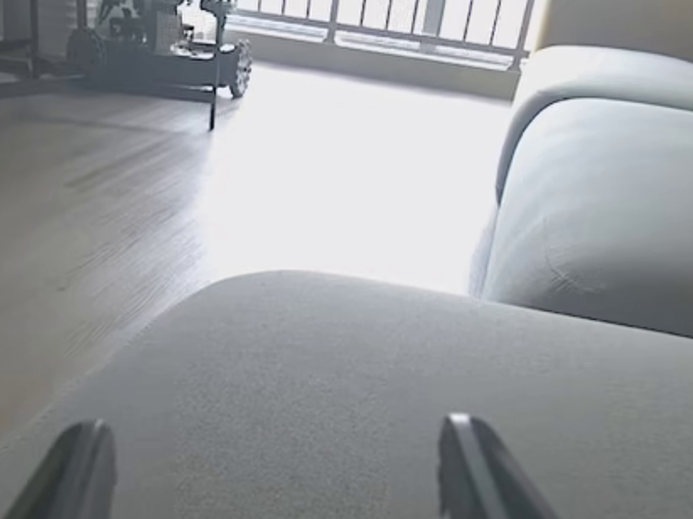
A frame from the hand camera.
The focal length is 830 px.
Operator: Estimate the camera's range to point 545,5.
(A) 3.01m
(B) 6.24m
(C) 1.45m
(D) 12.92m
Robot: A
Operator: Do you think point 353,44 or point 95,51 is closer to the camera?
(A) point 95,51
(B) point 353,44
Robot: A
Operator: What depth does the camera see point 366,7 at?
(A) 1.03m
(B) 2.09m
(C) 4.23m
Robot: C
Operator: Point 651,81 — depth?
(A) 1.98m
(B) 7.48m
(C) 14.57m
(D) 3.85m
Robot: A
Operator: How far into the scene is point 102,341, counting from the camera?
(A) 1.26m
(B) 0.72m
Robot: A
Operator: I'd like the distance from the camera to point 182,258.
(A) 2.26m
(B) 1.62m
Robot: B
